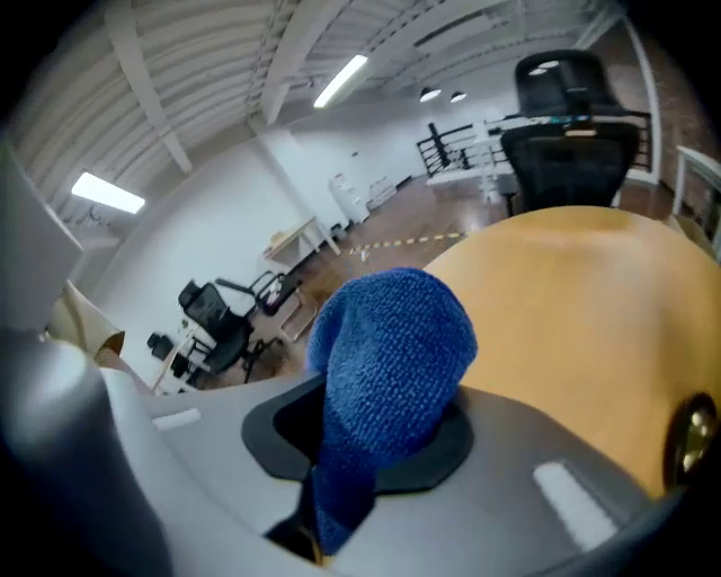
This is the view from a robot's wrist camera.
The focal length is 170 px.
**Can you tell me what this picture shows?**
A gripper holds a bunched-up cloth beside a round-edged table in an office-like room with several chairs.

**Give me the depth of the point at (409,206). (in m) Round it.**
3.0

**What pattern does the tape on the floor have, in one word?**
Striped

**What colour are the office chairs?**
Black

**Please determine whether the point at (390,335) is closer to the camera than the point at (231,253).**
Yes

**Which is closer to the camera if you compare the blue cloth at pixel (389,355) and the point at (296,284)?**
blue cloth at pixel (389,355)

